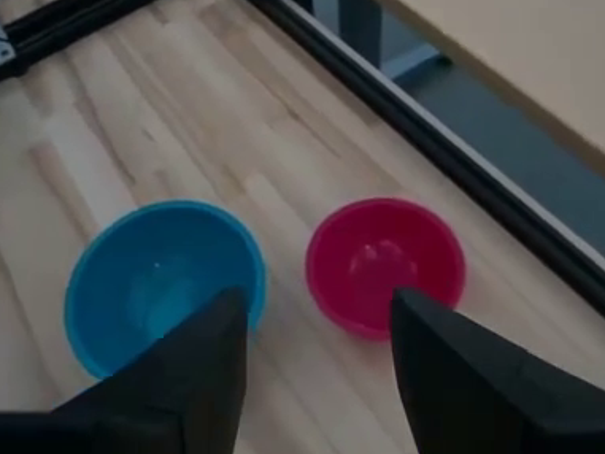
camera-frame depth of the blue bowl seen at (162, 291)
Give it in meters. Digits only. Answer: 0.435
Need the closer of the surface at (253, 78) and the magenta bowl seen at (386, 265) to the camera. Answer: magenta bowl seen at (386, 265)
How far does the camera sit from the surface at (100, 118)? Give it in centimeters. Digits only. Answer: 56.9
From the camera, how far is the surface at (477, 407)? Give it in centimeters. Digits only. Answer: 7.3
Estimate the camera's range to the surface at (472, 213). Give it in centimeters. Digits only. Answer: 45.7
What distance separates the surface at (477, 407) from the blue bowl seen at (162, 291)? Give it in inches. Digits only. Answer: 15.4
